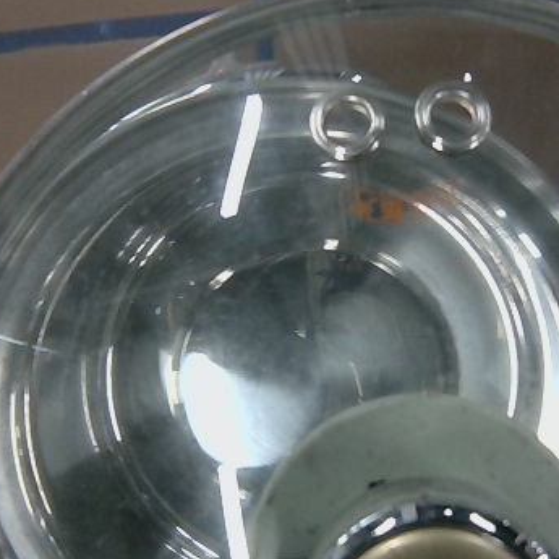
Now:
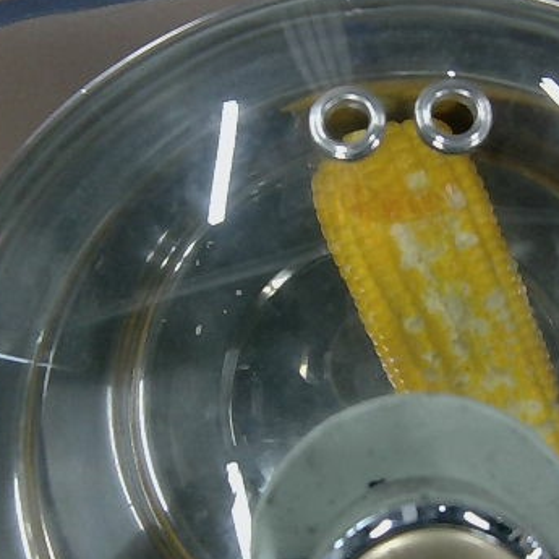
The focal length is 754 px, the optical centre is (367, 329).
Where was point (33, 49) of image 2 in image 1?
[38, 72]
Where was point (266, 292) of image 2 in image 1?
[215, 284]
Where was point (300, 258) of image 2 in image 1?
[243, 259]
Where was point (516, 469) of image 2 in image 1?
moved
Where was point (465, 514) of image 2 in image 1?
moved
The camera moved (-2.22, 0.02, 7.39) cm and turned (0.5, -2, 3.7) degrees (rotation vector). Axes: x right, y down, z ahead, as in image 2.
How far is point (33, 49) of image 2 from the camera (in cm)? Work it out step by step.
Match in image 1: (38, 72)
Lens distortion: small
With the camera's turn undone = (38, 72) rotated by (-0.5, 2, -3.7) degrees = (54, 104)
Disparity in y = 104 - 49 = 55 px
Pixels from centre = 104 - 329 = -225 px
Depth = (focal length × move down - pixels from centre × move ahead) / disparity = (754 × 0.02 - (-225) × 7.39) / 55 = (15.08 - (-1662.75)) / 55 = 1677.83 / 55 = 30.5 cm
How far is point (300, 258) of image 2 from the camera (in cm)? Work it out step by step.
Match in image 1: (243, 259)
Lens distortion: small
With the camera's turn undone = (243, 259) rotated by (-0.5, 2, -3.7) degrees = (266, 273)
Disparity in x = 266 - 300 = -34 px
Pixels from centre = 266 - 367 = -101 px
Depth = (focal length × move right - pixels from centre × move ahead) / disparity = (754 × (-2.22) - (-101) × 7.39) / (-34) = (-1673.88 - (-746.39)) / (-34) = -927.49 / (-34) = 27.3 cm
